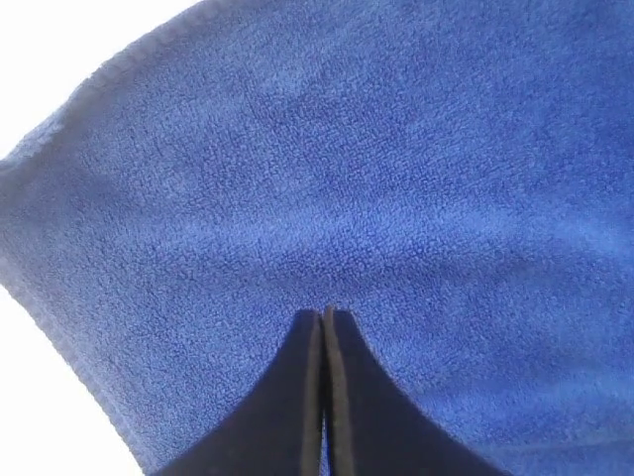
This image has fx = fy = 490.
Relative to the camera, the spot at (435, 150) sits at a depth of 0.163 metres.
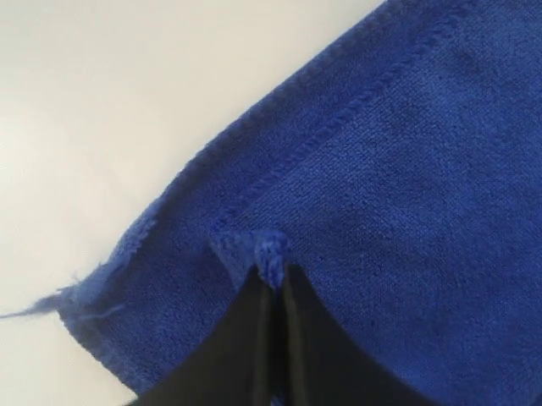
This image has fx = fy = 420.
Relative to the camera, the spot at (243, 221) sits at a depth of 0.152 metres.
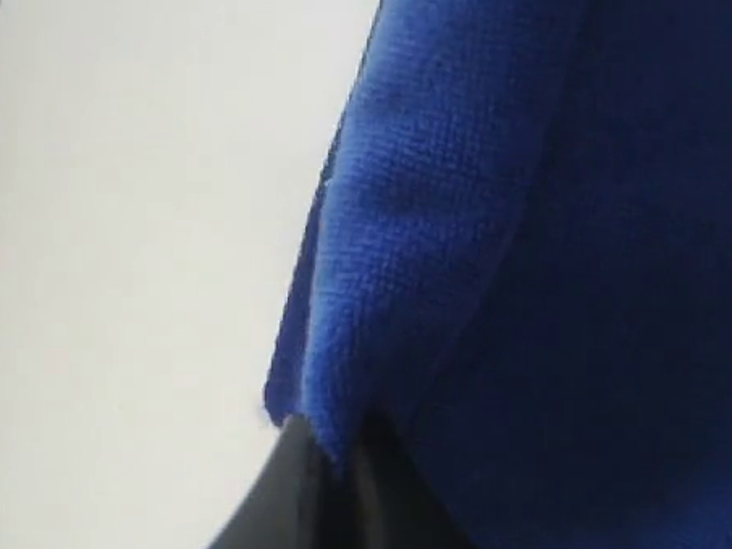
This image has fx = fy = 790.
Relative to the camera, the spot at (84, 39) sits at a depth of 0.306 metres.
